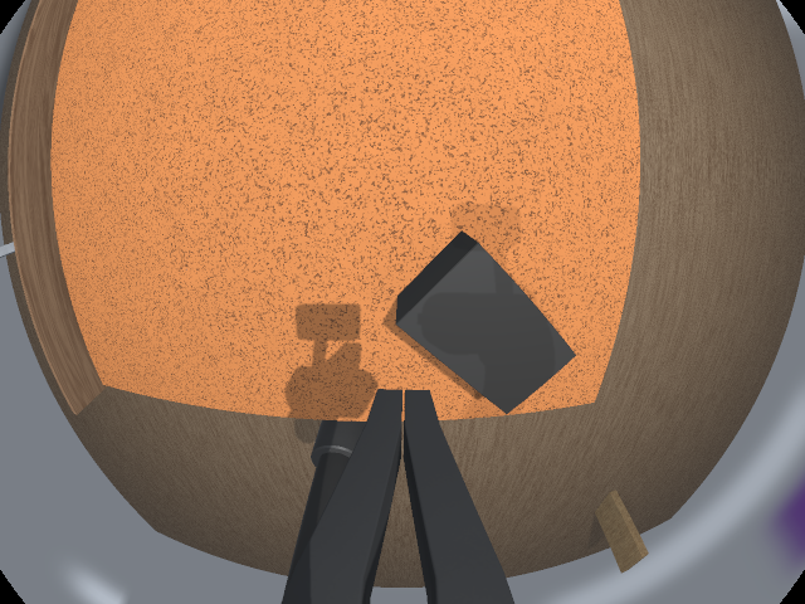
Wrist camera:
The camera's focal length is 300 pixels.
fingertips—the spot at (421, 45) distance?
35.6 centimetres
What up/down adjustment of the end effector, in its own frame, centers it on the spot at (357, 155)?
up 11.5 centimetres
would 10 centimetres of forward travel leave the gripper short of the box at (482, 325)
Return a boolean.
true
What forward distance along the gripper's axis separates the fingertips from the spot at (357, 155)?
25.3 centimetres
